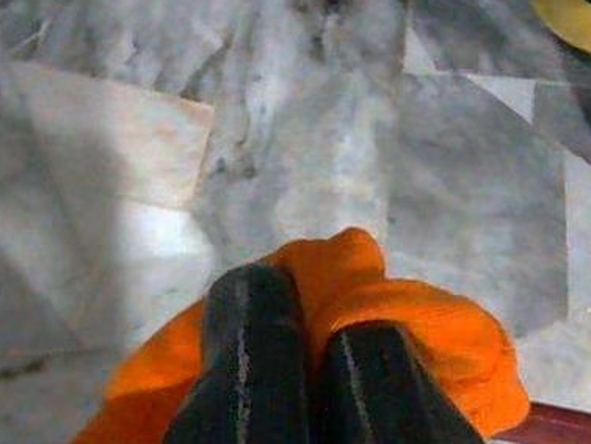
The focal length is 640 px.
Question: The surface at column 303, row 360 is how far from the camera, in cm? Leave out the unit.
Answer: 7.1

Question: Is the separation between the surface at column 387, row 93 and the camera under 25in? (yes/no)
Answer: No

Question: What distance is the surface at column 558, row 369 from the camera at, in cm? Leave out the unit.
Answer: 92.8

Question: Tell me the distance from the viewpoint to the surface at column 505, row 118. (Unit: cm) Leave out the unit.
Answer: 110.4

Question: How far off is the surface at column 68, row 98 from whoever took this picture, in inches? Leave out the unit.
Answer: 37.4

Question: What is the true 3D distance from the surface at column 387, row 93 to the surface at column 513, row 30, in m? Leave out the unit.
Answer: 0.303

